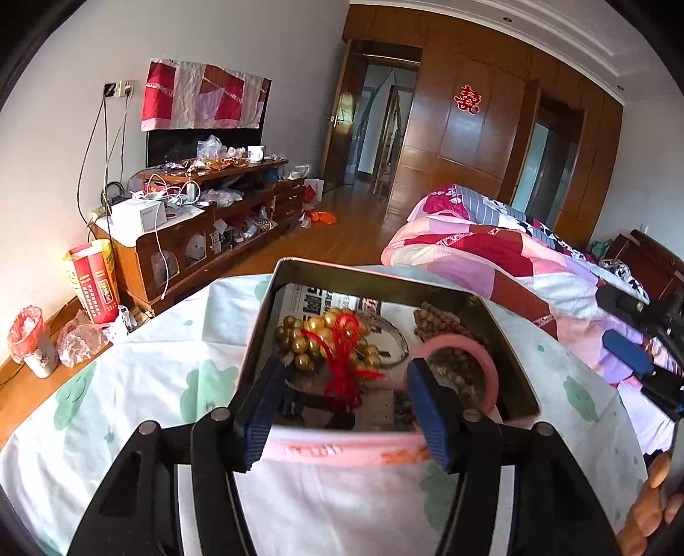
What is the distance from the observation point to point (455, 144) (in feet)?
7.622

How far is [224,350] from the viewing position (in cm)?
18.0

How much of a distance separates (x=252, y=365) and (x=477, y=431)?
0.126 m

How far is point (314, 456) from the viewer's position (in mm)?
120

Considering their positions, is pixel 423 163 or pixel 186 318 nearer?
pixel 186 318

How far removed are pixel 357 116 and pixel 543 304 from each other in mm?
3772

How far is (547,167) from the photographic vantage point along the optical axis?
2.409m

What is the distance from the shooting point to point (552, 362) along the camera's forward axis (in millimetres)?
233

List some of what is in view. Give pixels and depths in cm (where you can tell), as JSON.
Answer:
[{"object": "pink bangle", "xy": [476, 353]}, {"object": "cluttered wooden cabinet", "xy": [205, 227], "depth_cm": 105.7}, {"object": "red tassel", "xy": [338, 342], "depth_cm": 15.4}, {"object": "silver bangle", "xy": [395, 337]}, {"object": "bin", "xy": [34, 342]}, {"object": "pink metal tin", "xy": [502, 344], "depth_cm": 19.3}]

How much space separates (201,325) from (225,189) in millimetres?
1412

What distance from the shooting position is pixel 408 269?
1.120ft

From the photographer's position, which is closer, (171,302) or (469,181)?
(171,302)

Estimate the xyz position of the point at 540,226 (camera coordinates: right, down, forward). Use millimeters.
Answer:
(1372, -484, 1427)

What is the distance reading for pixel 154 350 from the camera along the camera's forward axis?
15.9 cm

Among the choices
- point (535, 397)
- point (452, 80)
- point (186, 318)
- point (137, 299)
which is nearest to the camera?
point (535, 397)

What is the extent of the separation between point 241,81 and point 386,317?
1.647 m

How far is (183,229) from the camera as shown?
90.5cm

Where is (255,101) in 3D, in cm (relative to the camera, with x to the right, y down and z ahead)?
(-57.3, -123.8, 127.3)
